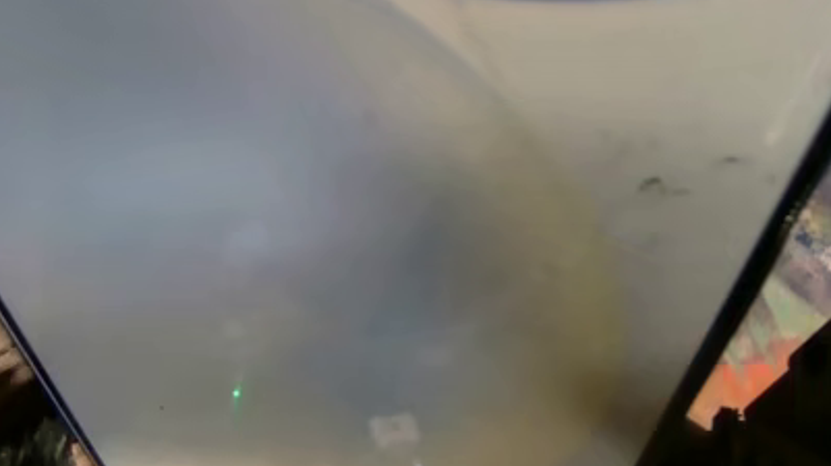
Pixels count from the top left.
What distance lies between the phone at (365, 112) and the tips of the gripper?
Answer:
Around 5.6 cm to the phone at (365, 112).
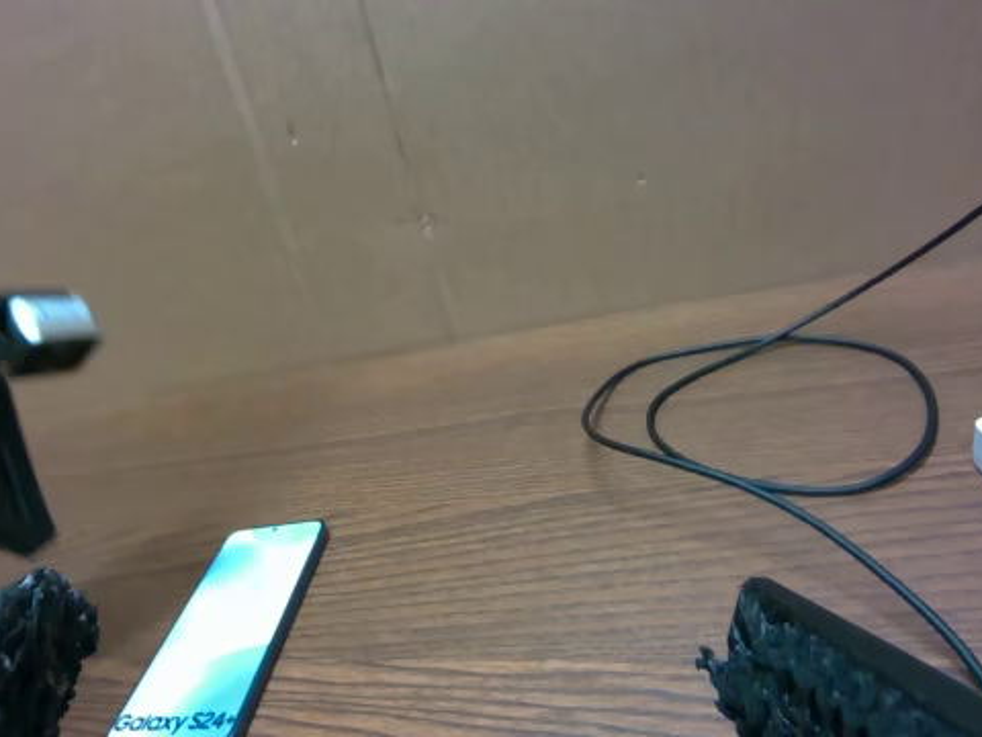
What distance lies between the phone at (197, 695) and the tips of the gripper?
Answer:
Around 29.1 cm to the phone at (197, 695).
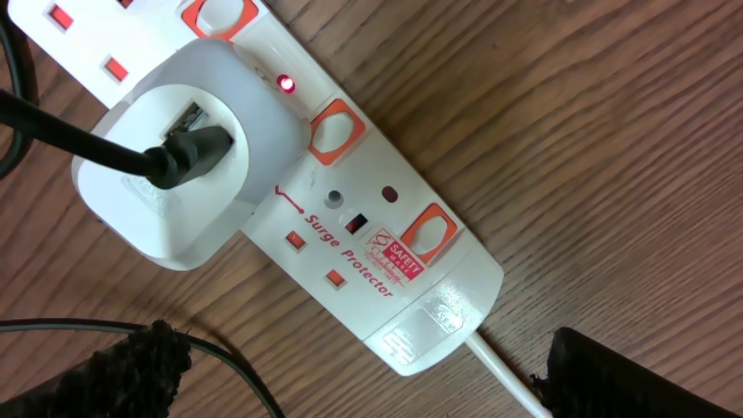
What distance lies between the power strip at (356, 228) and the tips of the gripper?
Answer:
Around 5.7 cm to the power strip at (356, 228).
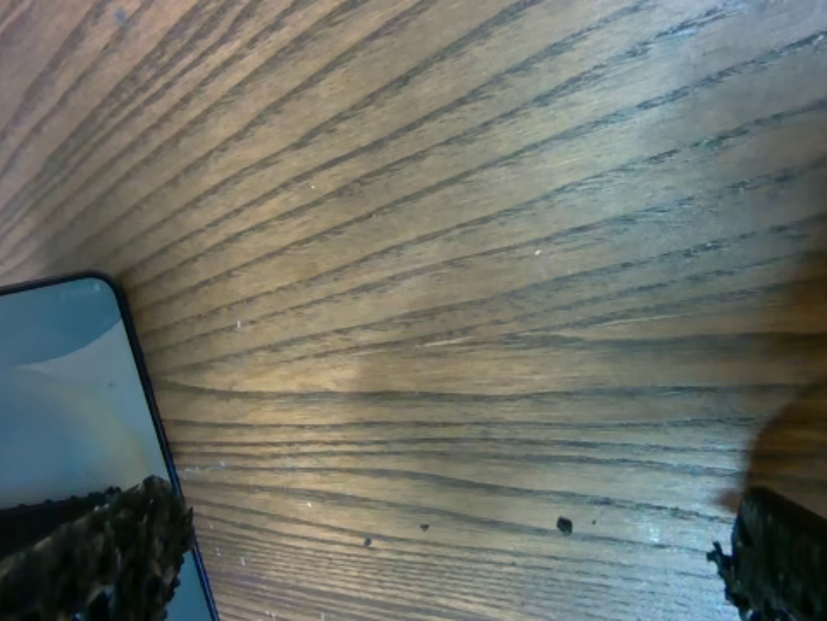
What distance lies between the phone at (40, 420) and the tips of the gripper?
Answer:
Around 14.4 cm to the phone at (40, 420).
